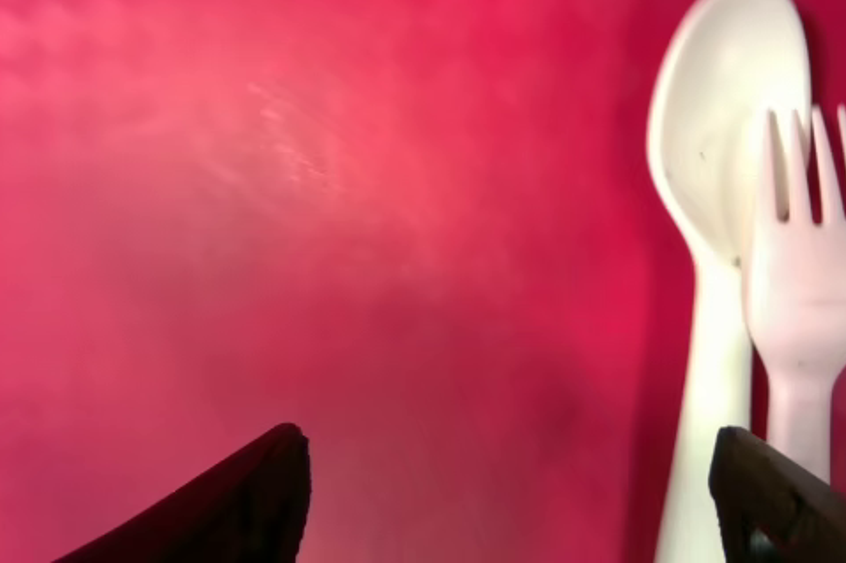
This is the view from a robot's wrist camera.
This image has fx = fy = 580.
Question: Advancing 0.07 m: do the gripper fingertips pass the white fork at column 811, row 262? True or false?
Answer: true

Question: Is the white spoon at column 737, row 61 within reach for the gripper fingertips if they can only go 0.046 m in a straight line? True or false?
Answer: false

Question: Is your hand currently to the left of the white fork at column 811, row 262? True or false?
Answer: true

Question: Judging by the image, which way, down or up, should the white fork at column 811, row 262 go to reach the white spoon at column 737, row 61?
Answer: up

